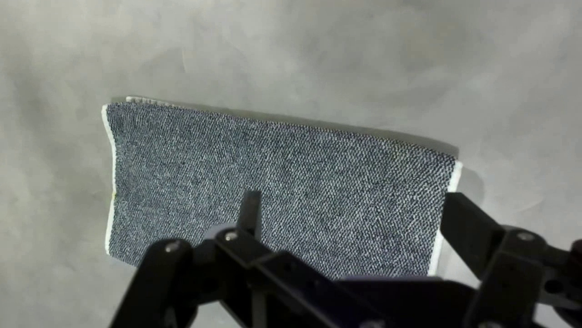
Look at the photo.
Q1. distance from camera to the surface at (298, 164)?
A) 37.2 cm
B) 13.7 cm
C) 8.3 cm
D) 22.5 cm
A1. A)

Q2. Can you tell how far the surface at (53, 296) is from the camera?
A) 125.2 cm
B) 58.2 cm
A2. B)

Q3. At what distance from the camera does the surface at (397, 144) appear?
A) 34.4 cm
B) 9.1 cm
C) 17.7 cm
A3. A)

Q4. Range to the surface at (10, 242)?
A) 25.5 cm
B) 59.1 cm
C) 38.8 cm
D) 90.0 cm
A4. B)

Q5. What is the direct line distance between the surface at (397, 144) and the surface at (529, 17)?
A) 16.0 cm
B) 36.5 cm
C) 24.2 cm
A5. A)

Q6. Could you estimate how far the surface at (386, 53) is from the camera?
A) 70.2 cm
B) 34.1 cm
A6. B)

